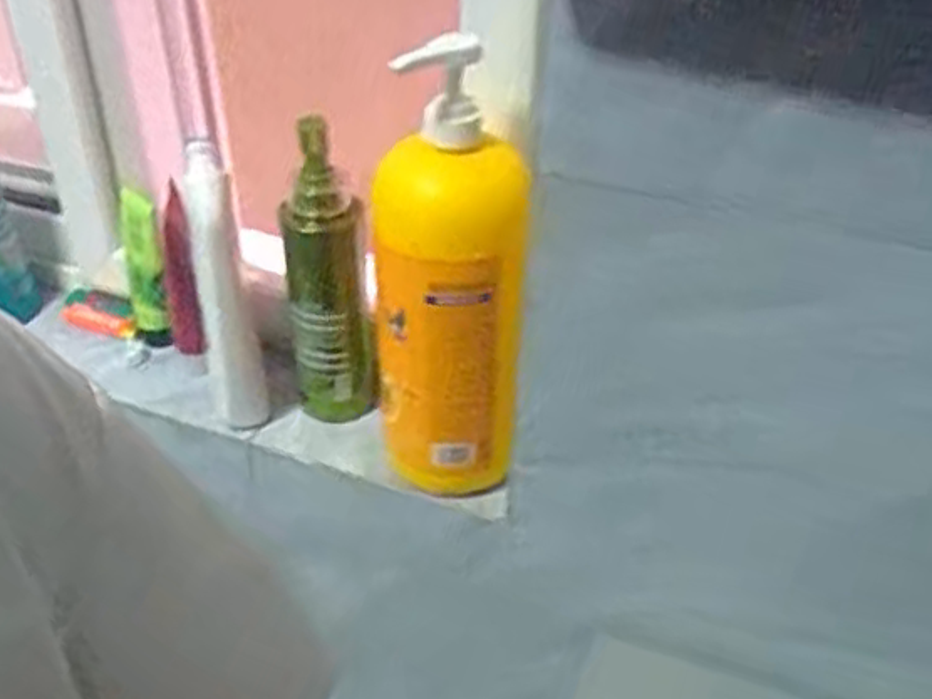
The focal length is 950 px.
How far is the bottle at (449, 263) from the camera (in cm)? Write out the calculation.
Edge pixels: (449, 31), (449, 495)
Actual size ~ 28.8 cm
Size in pixels = 495 - 31 = 464 px
Depth = focal length * actual size / size in pixels = 950 * 28.8 / 464 = 59.0 cm
